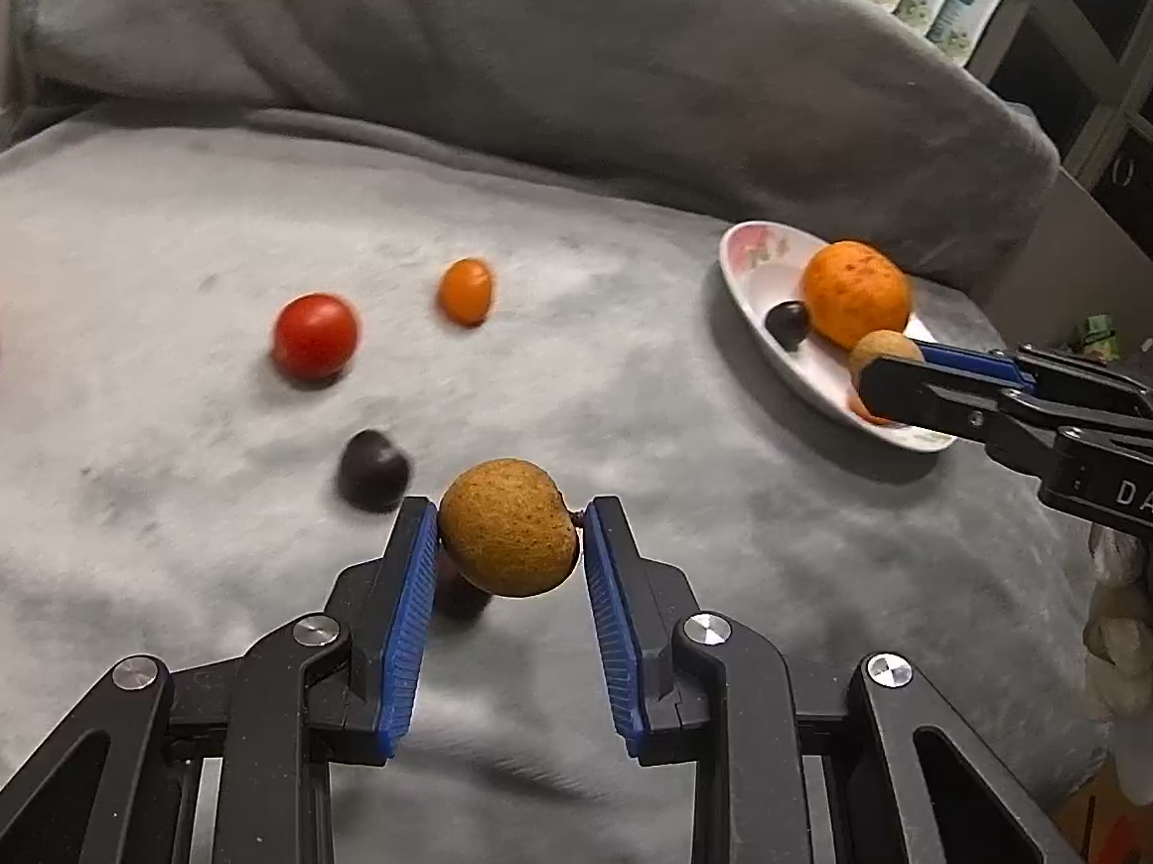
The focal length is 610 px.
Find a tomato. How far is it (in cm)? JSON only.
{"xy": [316, 331], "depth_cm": 20.4}
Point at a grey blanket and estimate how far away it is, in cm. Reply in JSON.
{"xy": [581, 17], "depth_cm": 29.2}
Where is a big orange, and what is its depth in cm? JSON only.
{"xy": [851, 291], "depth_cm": 30.0}
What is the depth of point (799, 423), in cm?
27.8
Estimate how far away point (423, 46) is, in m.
0.299
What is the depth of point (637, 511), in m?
0.216
